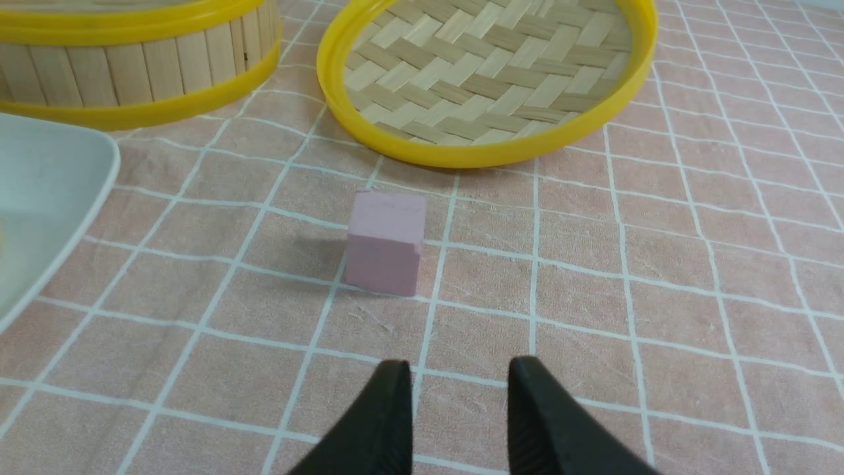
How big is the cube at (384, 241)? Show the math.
Physical size: about 4.7 cm
Endpoints: (377, 292), (391, 193)
Size in pixels = sqrt((391 - 377)^2 + (292 - 193)^2) = 100 px
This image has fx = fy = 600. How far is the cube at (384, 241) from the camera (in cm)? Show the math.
Distance = focal length * physical size / size in pixels = 600 * 4.7 / 100 = 28.2 cm
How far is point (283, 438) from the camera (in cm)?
22.6
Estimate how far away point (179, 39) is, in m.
0.342
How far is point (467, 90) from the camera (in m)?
0.407
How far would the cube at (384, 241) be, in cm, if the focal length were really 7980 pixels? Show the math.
Distance = focal length * physical size / size in pixels = 7980 * 4.7 / 100 = 375.1 cm
